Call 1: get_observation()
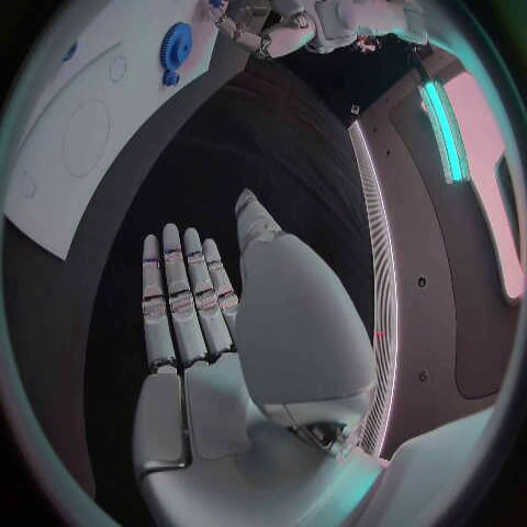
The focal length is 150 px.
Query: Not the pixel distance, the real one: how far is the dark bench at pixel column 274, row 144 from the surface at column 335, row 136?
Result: 1.24 metres
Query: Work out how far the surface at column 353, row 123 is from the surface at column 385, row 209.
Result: 1.53 metres
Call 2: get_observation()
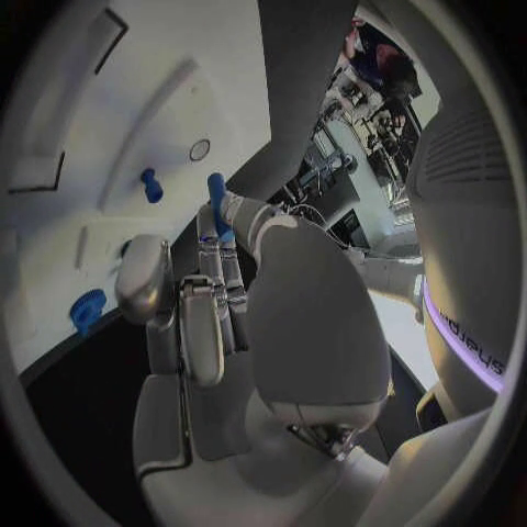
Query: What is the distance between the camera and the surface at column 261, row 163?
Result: 0.26 metres
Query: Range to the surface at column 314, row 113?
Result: 0.21 metres
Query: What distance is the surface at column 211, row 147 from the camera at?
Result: 0.13 metres
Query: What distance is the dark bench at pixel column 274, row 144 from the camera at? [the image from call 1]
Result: 0.97 metres
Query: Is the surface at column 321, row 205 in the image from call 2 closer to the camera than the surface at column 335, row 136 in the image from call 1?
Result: Yes
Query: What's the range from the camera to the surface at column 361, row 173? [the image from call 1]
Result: 1.69 metres
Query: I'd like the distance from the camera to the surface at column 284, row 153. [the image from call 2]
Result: 0.29 metres
